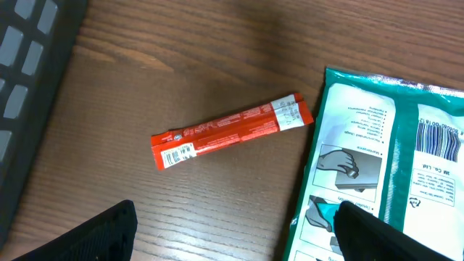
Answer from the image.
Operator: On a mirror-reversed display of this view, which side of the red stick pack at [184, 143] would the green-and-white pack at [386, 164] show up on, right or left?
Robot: left
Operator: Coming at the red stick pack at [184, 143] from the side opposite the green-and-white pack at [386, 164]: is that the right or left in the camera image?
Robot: left
